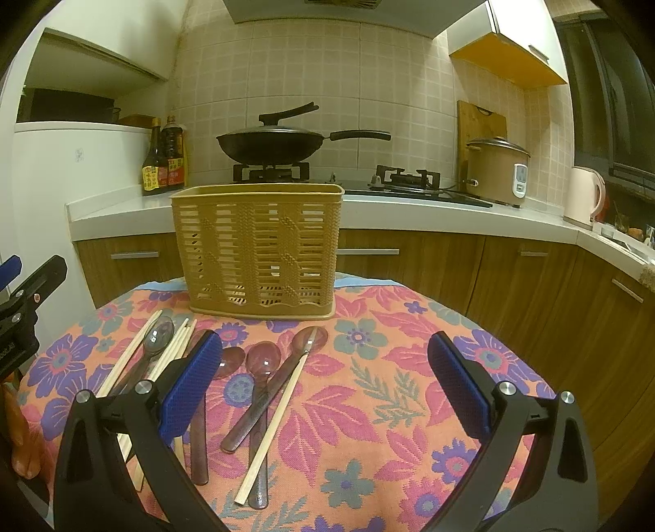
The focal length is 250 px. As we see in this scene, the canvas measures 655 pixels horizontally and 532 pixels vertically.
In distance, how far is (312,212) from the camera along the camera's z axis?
0.771ft

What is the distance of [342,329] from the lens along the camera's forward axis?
0.901ft

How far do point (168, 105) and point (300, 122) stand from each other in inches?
23.26

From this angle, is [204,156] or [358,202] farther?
[204,156]

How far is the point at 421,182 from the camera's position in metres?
0.653

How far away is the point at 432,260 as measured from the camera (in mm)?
495

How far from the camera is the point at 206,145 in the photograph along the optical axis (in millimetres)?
851

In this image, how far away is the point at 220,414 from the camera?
161mm

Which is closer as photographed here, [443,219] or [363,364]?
[363,364]

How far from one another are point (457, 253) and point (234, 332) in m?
0.467

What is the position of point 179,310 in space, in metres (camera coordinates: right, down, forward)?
(-0.190, 0.057, 0.283)

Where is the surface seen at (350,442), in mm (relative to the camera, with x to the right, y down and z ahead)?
(17, 127, 149)

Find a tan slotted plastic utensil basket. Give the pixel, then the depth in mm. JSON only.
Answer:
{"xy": [257, 249], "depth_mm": 248}

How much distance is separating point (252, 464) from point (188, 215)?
23.5 centimetres

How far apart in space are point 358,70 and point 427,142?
0.425m

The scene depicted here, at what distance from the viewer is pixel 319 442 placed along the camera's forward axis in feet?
0.487

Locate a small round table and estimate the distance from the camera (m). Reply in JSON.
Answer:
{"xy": [409, 409], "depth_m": 0.175}

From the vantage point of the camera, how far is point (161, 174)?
26.25 inches

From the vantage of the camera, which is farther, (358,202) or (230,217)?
(358,202)
